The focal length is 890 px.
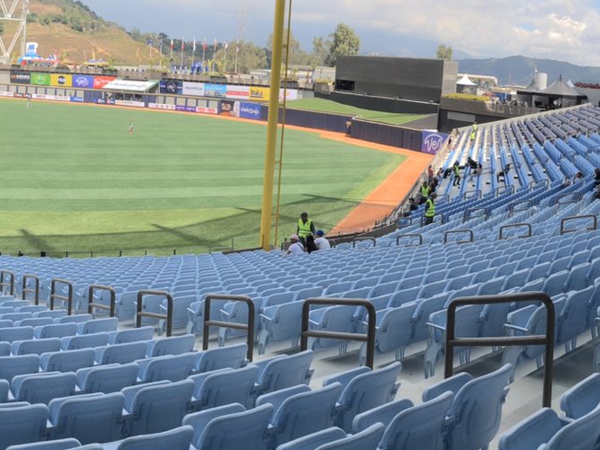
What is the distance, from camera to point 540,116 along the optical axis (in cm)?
6047

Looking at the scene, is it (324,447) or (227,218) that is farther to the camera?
(227,218)

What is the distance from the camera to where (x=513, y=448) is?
4.26 m

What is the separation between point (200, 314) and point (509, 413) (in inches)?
217

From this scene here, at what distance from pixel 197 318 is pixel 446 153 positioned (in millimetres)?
43468

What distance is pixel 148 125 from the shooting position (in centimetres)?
6790

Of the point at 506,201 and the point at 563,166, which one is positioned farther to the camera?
the point at 563,166

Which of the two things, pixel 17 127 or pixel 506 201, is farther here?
pixel 17 127

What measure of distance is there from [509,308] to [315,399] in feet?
14.3

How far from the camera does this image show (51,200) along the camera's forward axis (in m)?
35.0

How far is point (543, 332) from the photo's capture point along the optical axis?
781 cm

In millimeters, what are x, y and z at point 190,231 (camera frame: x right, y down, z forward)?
(-3897, 237, 31065)

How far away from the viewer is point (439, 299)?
899 cm

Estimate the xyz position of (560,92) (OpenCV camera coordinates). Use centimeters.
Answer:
(2049, -1085, 7899)

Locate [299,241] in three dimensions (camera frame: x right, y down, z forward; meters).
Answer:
(-0.11, 0.39, 21.62)

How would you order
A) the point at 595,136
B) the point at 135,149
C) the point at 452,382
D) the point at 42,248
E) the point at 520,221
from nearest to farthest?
1. the point at 452,382
2. the point at 520,221
3. the point at 42,248
4. the point at 595,136
5. the point at 135,149

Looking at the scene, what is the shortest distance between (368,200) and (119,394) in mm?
35416

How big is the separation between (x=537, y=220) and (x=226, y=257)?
23.5ft

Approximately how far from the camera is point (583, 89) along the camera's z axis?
8161cm

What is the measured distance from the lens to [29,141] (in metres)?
52.7

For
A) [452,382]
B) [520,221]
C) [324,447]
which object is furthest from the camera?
[520,221]

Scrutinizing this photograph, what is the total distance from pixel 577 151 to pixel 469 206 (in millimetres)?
10899

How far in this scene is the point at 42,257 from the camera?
2412cm
